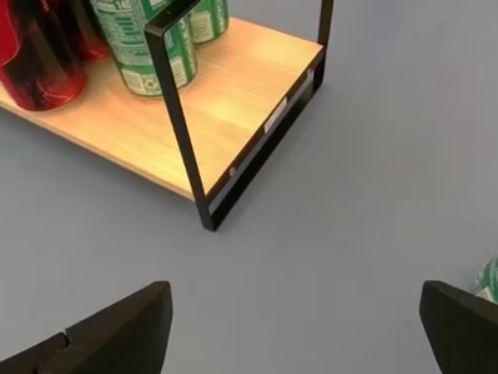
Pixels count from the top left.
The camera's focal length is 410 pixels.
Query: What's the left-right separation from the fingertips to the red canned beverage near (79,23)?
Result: 16.0 cm to the left
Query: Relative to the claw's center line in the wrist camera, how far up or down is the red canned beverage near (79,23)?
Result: 10.2 cm up
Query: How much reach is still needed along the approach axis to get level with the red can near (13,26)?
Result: 20.9 cm
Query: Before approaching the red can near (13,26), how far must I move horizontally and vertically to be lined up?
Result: 18.1 cm to the left and 9.2 cm up
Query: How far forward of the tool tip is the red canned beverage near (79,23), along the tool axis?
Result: 27.3 cm
